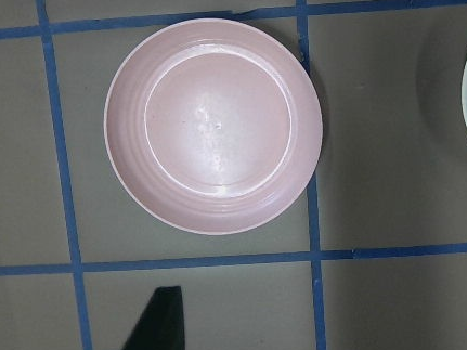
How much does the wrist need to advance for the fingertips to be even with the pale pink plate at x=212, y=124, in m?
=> Estimated 0.329 m.
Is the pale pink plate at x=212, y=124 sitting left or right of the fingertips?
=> My answer: left.
